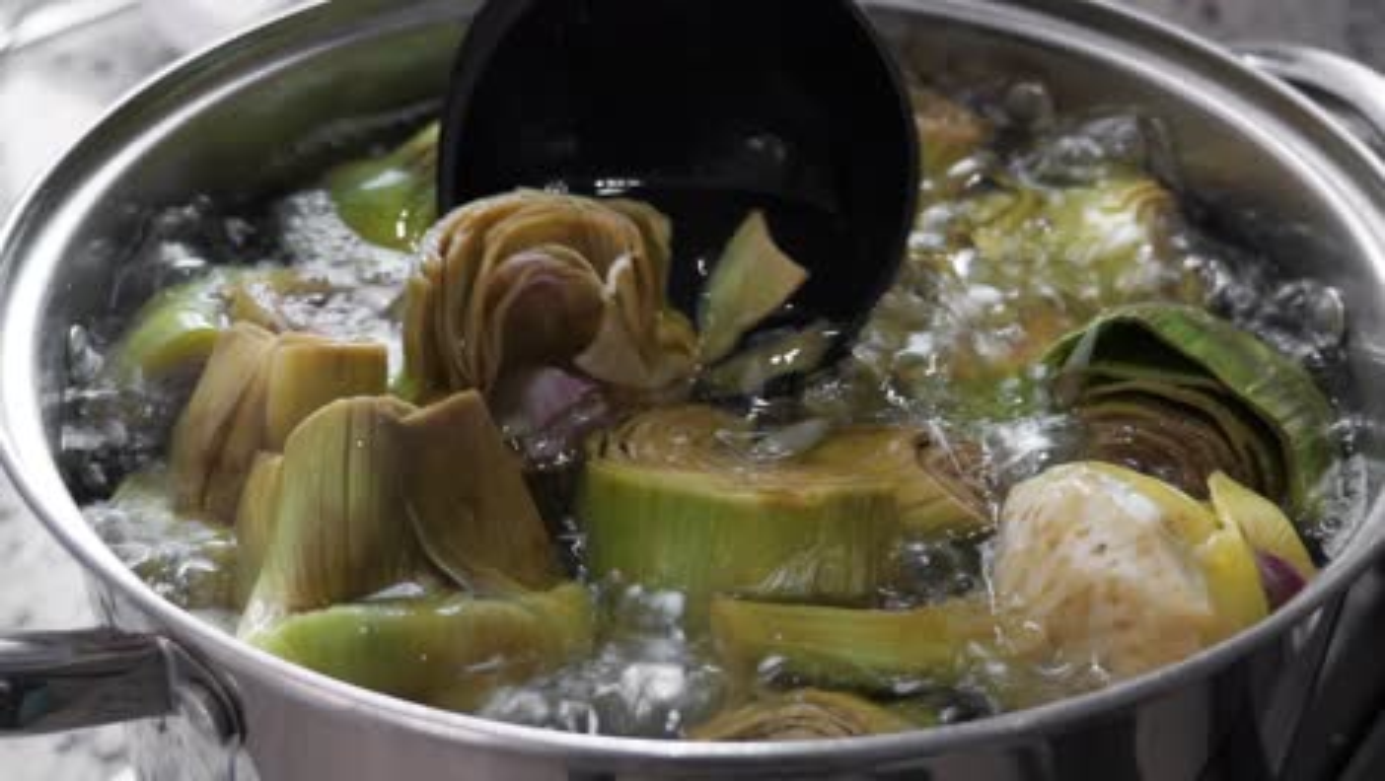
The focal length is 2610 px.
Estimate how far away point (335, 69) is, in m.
0.61
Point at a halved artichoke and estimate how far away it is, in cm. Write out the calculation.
Location: (738, 510)
Endpoints: (578, 495), (895, 528)
Apparent size = √((895 - 578)² + (528 - 495)²) = 319 px
True size ≈ 6.0 cm
Depth = focal length · true size / apparent size = 2610 · 6.0 / 319 = 49.1 cm
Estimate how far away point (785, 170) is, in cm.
60.6
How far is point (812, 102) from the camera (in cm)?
59.9
